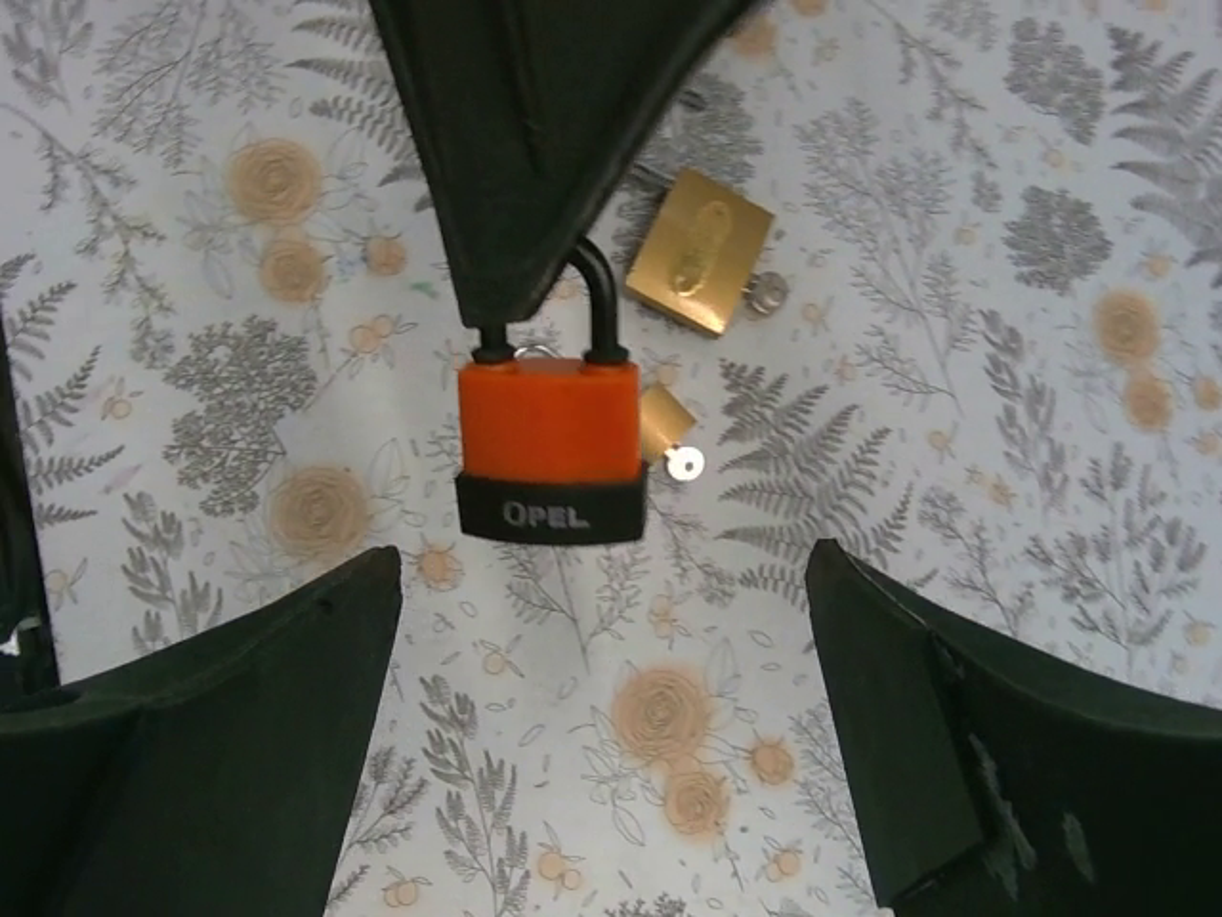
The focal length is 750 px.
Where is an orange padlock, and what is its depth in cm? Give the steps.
Location: (550, 449)
Opposite edges: (459, 391), (638, 391)
Size in the image = 638 - 459 = 179 px
Actual size ≈ 4.0 cm
Distance from the camera = focal length · actual size / size in the image = 750 · 4.0 / 179 = 16.8 cm
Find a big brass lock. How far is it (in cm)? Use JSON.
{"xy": [699, 255], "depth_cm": 33.6}
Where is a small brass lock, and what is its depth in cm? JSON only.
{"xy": [665, 419], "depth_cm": 33.1}
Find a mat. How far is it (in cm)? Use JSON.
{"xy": [993, 232], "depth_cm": 38.3}
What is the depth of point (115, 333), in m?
0.309
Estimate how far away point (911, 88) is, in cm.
38.3
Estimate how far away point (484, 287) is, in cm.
15.7
